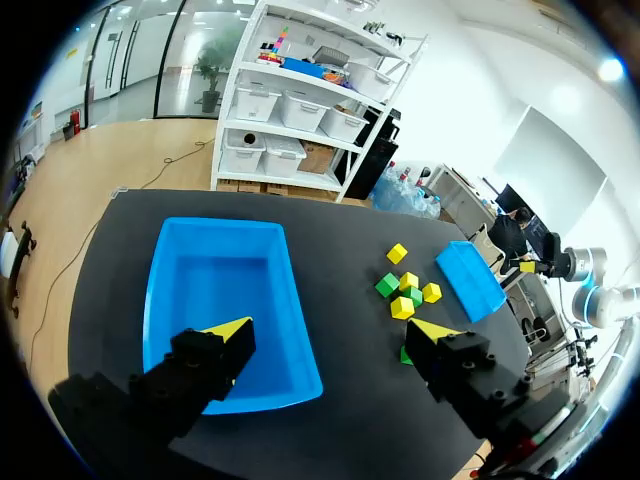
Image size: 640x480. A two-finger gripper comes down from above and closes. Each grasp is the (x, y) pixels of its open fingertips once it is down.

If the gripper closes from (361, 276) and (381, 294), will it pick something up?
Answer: No

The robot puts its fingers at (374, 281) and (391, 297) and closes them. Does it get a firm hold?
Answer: Yes

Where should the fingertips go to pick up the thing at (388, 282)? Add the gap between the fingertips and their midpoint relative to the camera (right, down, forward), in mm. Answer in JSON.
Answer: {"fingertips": [[375, 277], [394, 296]], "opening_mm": 51, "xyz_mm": [105, 81, 385]}

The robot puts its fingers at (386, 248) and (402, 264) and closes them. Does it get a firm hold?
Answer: Yes

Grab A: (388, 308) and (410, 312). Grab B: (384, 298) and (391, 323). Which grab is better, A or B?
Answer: A

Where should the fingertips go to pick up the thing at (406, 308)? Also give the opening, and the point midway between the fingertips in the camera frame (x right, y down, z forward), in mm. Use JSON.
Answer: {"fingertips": [[395, 294], [400, 327]], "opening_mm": 71, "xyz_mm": [124, 120, 357]}

